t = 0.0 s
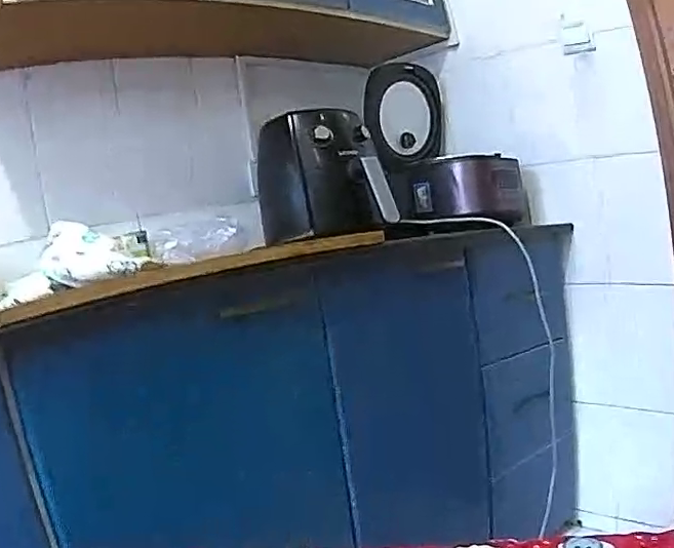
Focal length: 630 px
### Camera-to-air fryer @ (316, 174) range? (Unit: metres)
roughly 1.228 metres

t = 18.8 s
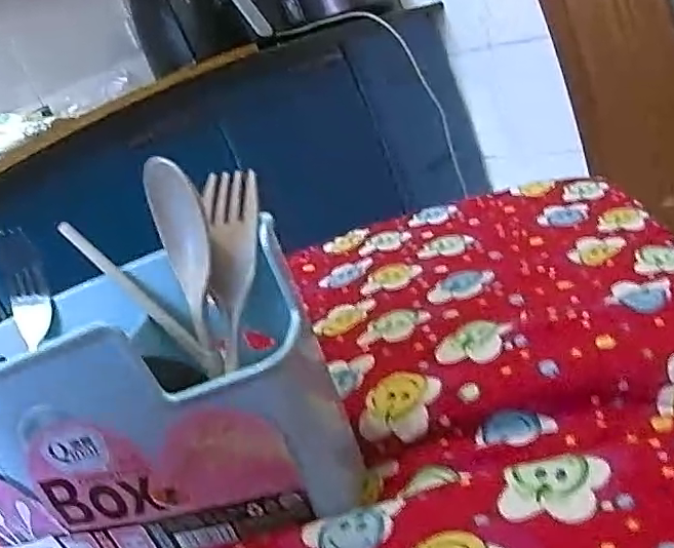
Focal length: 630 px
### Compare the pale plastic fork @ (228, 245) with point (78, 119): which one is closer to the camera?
the pale plastic fork @ (228, 245)

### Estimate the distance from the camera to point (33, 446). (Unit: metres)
roughly 0.225 metres

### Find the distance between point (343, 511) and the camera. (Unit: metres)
roughly 0.241 metres

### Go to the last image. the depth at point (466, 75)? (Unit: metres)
roughly 1.581 metres

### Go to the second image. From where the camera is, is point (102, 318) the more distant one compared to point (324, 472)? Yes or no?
yes

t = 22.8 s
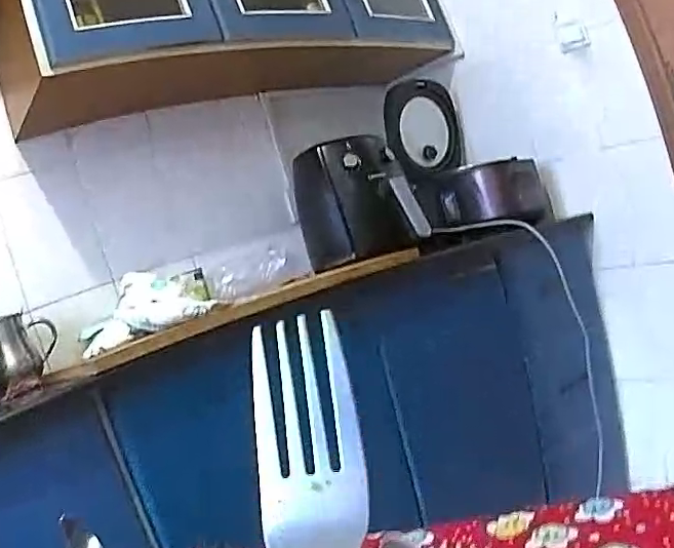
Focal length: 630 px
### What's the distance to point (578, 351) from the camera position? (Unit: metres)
roughly 1.447 metres

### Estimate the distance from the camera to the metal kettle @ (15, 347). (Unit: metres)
roughly 1.074 metres

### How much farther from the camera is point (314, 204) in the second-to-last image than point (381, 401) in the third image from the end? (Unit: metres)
0.186 metres

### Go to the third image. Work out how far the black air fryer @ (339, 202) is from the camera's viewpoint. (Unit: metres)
roughly 1.338 metres

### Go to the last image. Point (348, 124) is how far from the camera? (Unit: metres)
roughly 1.788 metres

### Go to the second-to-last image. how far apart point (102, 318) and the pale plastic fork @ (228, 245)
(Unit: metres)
roughly 0.072 metres

